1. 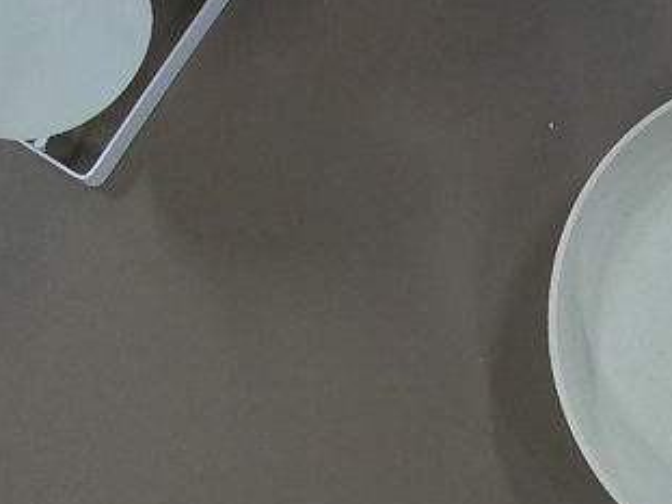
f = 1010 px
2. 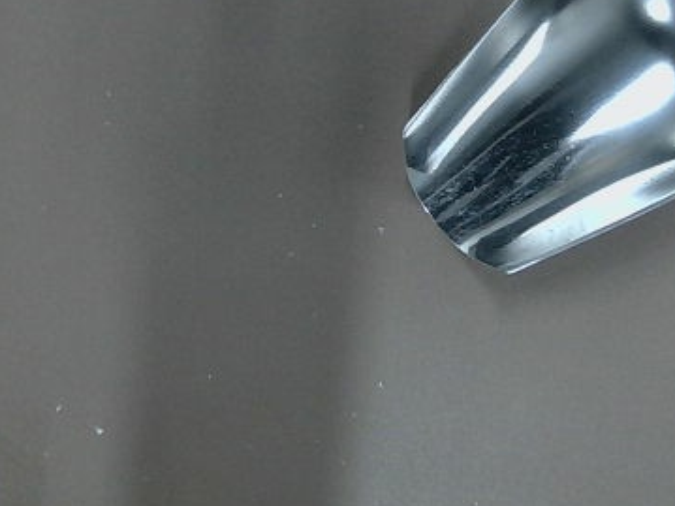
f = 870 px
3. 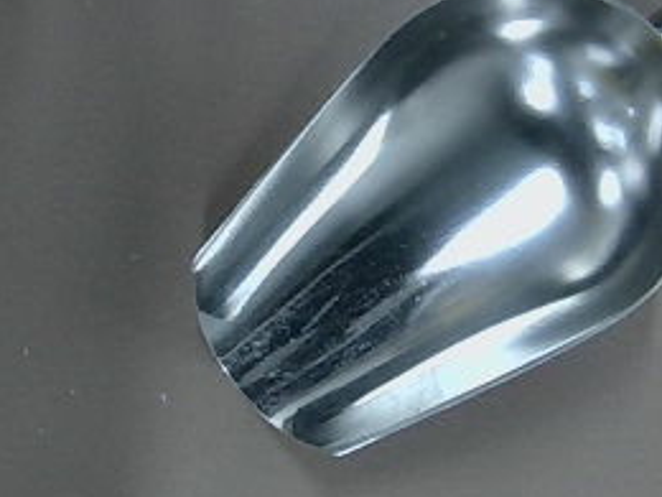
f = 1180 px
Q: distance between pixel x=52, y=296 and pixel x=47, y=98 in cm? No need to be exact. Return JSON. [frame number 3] {"estimate_cm": 6}
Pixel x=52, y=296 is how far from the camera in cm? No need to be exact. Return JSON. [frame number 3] {"estimate_cm": 35}
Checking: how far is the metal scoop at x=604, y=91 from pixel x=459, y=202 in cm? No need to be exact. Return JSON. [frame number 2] {"estimate_cm": 7}
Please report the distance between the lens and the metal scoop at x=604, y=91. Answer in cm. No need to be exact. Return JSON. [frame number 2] {"estimate_cm": 31}
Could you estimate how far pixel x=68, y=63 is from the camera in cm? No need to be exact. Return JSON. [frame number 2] {"estimate_cm": 37}
